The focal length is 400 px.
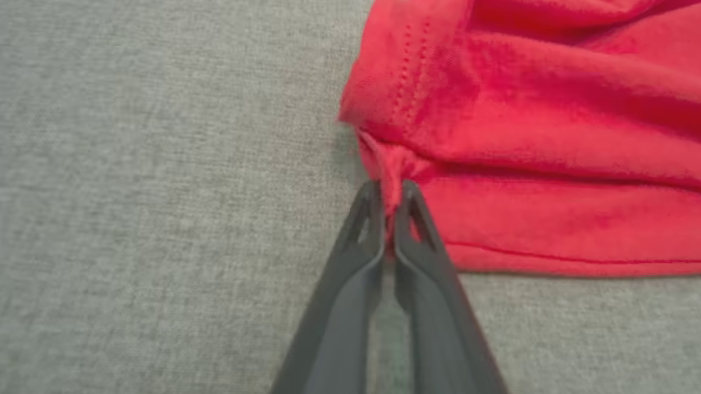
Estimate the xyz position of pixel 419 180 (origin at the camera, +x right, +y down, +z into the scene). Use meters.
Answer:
(0.020, -0.005, 0.114)

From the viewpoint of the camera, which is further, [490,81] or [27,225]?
[490,81]

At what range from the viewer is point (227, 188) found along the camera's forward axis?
0.372ft

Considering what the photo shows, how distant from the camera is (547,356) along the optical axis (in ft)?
0.32

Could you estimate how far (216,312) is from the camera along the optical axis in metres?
0.10

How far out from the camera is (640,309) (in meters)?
0.11

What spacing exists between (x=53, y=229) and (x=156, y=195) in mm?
25

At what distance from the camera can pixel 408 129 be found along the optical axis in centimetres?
10.7

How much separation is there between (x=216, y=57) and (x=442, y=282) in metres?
0.11

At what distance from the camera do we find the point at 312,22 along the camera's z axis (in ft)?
0.52

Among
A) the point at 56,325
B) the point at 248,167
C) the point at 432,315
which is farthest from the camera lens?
the point at 248,167

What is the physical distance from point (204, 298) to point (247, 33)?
0.10 m

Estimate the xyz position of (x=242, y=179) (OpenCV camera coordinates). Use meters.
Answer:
(-0.030, -0.005, 0.115)

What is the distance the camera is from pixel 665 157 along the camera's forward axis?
0.12 m

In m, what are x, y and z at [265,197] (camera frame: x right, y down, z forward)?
(-0.023, 0.000, 0.113)

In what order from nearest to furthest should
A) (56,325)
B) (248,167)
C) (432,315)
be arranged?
(432,315) < (56,325) < (248,167)

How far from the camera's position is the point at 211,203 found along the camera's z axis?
0.11 m

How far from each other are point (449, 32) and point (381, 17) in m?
0.02

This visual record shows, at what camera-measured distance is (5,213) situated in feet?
0.34

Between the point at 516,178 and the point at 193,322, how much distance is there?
0.319ft

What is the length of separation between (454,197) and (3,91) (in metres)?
0.14

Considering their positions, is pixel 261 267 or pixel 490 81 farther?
pixel 490 81

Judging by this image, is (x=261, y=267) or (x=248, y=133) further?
(x=248, y=133)
